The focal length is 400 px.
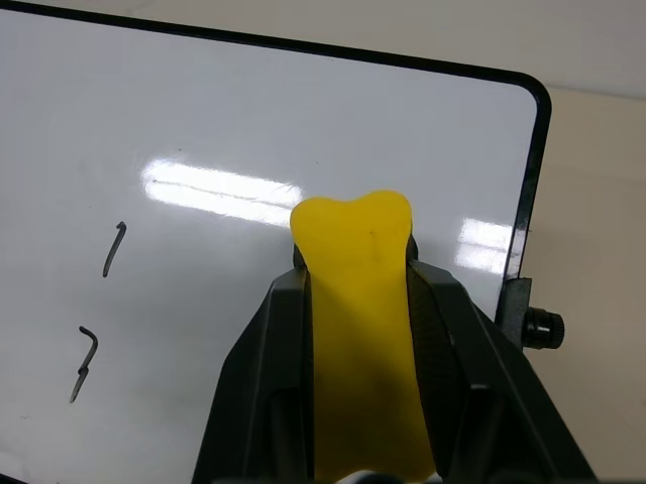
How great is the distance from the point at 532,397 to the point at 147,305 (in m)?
0.117

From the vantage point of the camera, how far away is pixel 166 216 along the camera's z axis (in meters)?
0.140

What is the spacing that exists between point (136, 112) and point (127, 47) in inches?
1.04

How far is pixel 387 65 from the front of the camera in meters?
0.134

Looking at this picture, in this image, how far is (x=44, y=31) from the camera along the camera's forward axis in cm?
15.7

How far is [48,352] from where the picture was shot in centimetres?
13.5

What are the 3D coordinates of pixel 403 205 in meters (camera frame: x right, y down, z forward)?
(0.023, -0.010, 0.106)

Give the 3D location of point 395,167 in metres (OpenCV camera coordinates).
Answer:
(0.025, -0.024, 0.130)

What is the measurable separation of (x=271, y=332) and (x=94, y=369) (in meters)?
0.095

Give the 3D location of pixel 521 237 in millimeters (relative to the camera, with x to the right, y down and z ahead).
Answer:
(62, -1, 120)

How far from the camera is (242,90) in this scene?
0.142 metres

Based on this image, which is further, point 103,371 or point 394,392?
point 103,371

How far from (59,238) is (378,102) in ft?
0.407

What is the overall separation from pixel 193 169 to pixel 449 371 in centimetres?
11.0

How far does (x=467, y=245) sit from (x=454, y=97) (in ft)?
0.160

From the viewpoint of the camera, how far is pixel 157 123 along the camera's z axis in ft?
0.478

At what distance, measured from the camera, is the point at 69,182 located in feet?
0.484

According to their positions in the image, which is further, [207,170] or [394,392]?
[207,170]

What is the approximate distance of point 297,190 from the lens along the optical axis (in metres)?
0.135

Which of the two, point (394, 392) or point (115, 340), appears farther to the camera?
point (115, 340)

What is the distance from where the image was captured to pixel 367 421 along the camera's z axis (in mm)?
86
